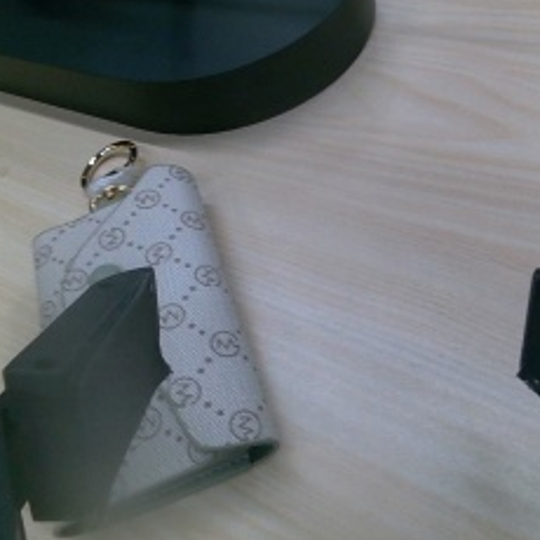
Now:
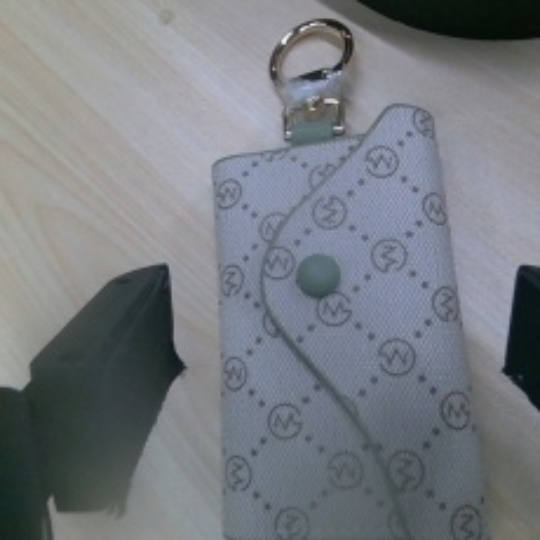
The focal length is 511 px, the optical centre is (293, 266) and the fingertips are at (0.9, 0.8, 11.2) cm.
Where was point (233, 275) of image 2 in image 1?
[48, 309]
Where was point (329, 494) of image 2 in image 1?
[137, 447]
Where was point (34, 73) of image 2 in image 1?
out of view
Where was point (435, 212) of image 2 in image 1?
[193, 222]
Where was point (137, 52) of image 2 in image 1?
out of view
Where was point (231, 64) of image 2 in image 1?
[54, 189]
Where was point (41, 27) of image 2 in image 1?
out of view
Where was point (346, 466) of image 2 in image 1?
[145, 415]
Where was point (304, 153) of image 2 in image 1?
[97, 215]
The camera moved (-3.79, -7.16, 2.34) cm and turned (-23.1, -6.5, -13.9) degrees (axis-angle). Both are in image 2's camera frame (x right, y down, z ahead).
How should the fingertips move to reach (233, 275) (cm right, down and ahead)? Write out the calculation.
Match in image 1: (48, 309)
Lens distortion: small
With the camera's turn undone = (48, 309) rotated by (23.1, 6.5, 13.9) degrees = (124, 45)
Shift in y = 45 − 275 = -230 px
Pixels from centre = 45 − 266 = -221 px
Depth = (focal length × move down − pixels from centre × move ahead) ÷ shift = (511 × (-7.16) − (-221) × 2.34) ÷ (-230) = (-3658.76 − (-517.14)) ÷ (-230) = -3141.62 ÷ (-230) = 13.7 cm
Right of the camera = (x − centre x) × depth ÷ focal length = (233 − 293) × 13.7 ÷ 511 = -1.6 cm
Down from the camera = (y − centre y) × depth ÷ focal length = (275 − 266) × 13.7 ÷ 511 = 0.2 cm
From the fingertips = (right, down, depth) − fingertips = (-1.6, 0.2, 13.7) − (0.9, 0.8, 11.2) = (-2.5, -0.6, 2.5) cm
Is that point where the fingertips would close? no
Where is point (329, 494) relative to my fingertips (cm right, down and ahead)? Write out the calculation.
Match in image 1: (137, 447)
Lens distortion: small
With the camera's turn undone = (137, 447) rotated by (23.1, 6.5, 13.9) degrees = (192, 201)
Shift in y = 201 − 494 = -293 px
Pixels from centre = 201 − 266 = -65 px
Depth = (focal length × move down − pixels from centre × move ahead) ÷ shift = (511 × (-7.16) − (-65) × 2.34) ÷ (-293) = (-3658.76 − (-152.1)) ÷ (-293) = -3506.66 ÷ (-293) = 12.0 cm
Right of the camera = (x − centre x) × depth ÷ focal length = (329 − 293) × 12.0 ÷ 511 = 0.8 cm
Down from the camera = (y − centre y) × depth ÷ focal length = (494 − 266) × 12.0 ÷ 511 = 5.4 cm
From the fingertips = (right, down, depth) − fingertips = (0.8, 5.4, 12.0) − (0.9, 0.8, 11.2) = (-0.1, 4.6, 0.8) cm
Is that point where the fingertips would close? no
